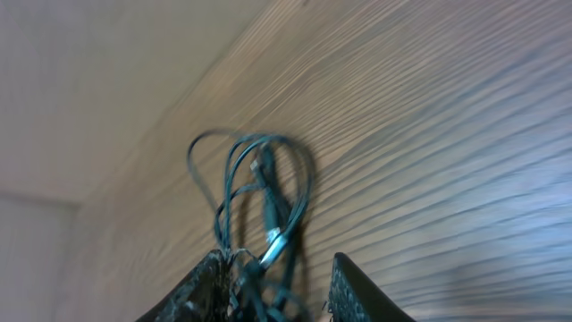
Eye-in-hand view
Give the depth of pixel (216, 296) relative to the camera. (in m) About 0.082 m
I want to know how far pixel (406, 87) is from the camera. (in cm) About 21.2 cm
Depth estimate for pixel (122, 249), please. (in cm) About 54.4 cm
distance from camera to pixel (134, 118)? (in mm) About 568 mm
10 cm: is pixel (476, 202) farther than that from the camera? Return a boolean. True
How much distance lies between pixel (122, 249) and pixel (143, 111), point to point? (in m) About 0.264 m
